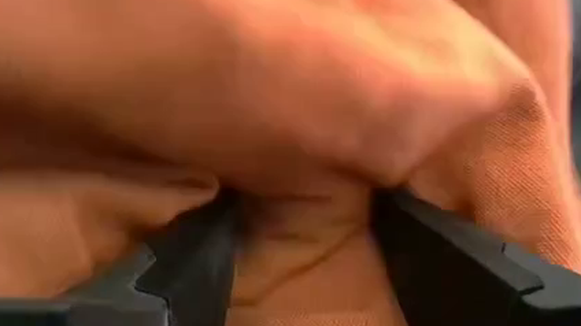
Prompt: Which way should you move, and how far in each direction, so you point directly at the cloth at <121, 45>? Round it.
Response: Left by 4 centimeters and up by 4 centimeters.

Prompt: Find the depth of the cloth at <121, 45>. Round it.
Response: About 7 centimeters.

